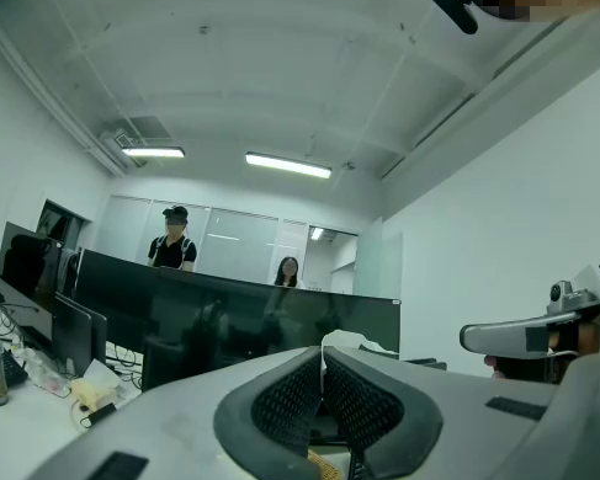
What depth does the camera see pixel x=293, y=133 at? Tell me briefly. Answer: The camera depth at pixel x=293, y=133 is 2.79 meters.
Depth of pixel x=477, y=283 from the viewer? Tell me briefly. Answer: The photo places pixel x=477, y=283 at a depth of 1.08 meters.
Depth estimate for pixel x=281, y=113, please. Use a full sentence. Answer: From the look of it, pixel x=281, y=113 is 2.34 meters from the camera.
